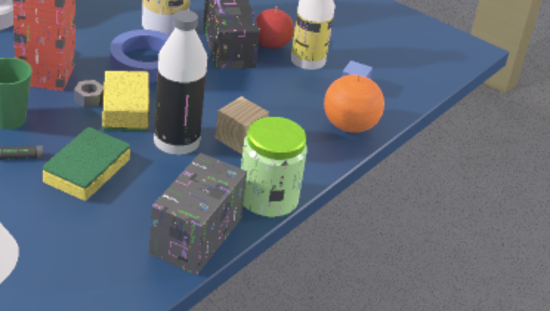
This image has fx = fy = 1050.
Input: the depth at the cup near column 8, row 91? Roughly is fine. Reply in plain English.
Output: Around 138 cm.
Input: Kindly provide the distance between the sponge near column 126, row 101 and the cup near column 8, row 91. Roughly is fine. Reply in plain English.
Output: That's roughly 17 cm.
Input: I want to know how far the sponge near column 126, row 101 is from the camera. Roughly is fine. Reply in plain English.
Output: Its depth is about 145 cm.
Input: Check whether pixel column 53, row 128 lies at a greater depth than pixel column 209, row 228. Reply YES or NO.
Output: YES.
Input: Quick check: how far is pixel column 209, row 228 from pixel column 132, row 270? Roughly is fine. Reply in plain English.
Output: approx 11 cm
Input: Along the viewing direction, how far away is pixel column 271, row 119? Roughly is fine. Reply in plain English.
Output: I'd say 134 cm.
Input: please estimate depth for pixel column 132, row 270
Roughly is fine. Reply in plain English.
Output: About 125 cm.
